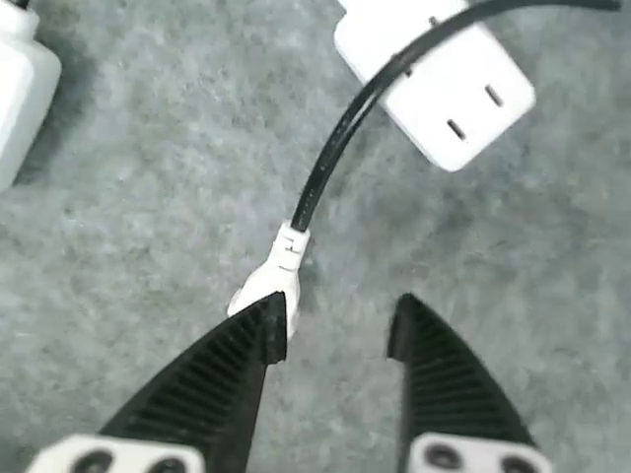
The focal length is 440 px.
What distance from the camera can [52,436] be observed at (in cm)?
18.6

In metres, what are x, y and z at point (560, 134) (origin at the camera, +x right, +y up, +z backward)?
(0.075, 0.033, -0.143)

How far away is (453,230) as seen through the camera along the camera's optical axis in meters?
0.154

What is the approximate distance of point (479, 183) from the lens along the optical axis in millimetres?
148

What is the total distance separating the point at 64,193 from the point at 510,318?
163mm

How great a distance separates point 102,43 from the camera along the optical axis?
13.1cm

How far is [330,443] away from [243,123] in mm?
136

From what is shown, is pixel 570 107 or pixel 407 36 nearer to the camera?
pixel 407 36

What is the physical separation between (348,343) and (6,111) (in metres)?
0.131

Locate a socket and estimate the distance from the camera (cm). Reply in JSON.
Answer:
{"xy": [440, 84], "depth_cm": 11.5}

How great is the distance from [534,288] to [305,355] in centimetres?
8.9

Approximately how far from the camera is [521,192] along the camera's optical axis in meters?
0.149

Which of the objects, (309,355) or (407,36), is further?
(309,355)

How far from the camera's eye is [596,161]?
146 millimetres

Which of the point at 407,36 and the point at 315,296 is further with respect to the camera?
the point at 315,296

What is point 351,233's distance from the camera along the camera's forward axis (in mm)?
154

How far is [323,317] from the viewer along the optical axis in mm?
166

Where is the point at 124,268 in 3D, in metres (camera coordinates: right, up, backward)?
(-0.071, -0.011, -0.158)
